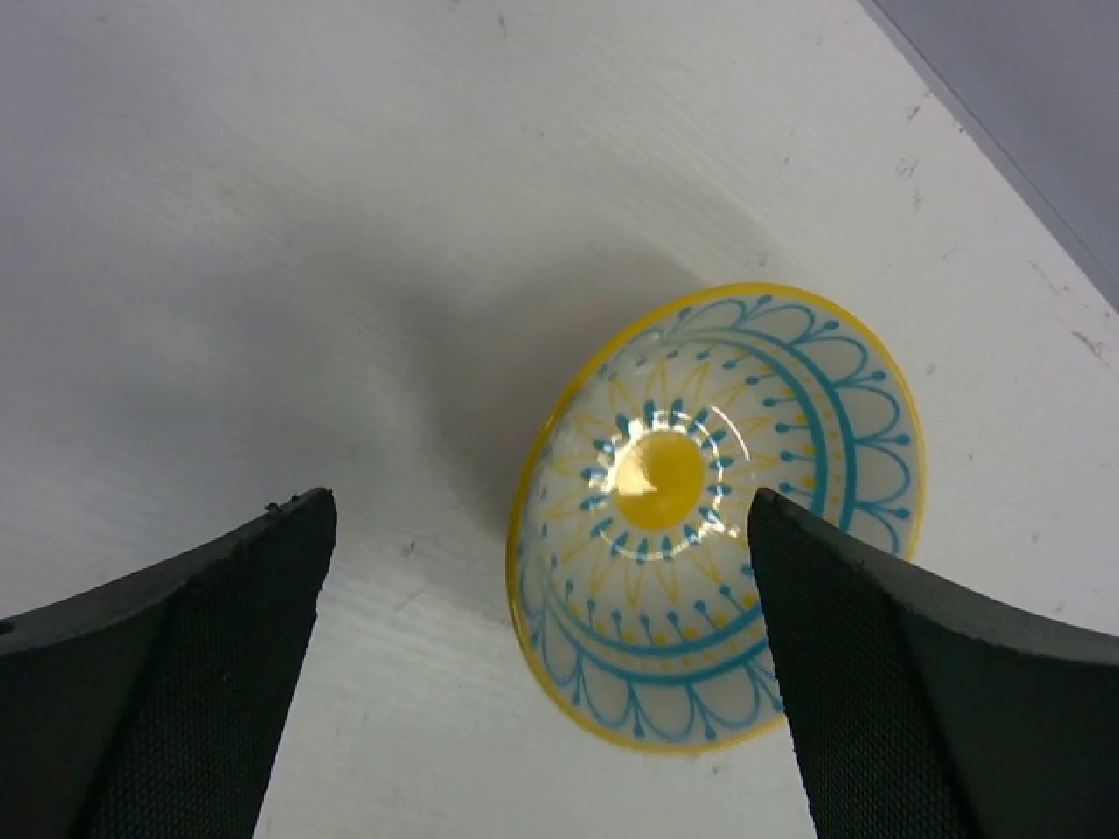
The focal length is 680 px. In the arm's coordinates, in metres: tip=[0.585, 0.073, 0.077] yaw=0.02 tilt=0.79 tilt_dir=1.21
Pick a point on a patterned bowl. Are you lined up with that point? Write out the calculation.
Patterned bowl: pixel (740, 388)
Going straight down, the gripper lands at: (474, 487)
Gap right in the image ≈ 0.075 m
Gap up in the image ≈ 0.029 m
Image right, in the arm's axes = (cos(yaw), sin(yaw)) = (cos(0.02), sin(0.02)) = (1.000, 0.020)
Image up, in the arm's axes = (-sin(yaw), cos(yaw)) = (-0.020, 1.000)
Move = gap right × image right + gap up × image up = 0.075 × (1.000, 0.020) + 0.029 × (-0.020, 1.000) = (0.074, 0.031) m
Target = tip + move = (0.585, 0.073) + (0.074, 0.031) = (0.659, 0.104) m
Distance to move = √(0.074² + 0.031²) = 0.080 m
Lined up (within 0.02 m)? 0.080 ≥ 0.02, so no
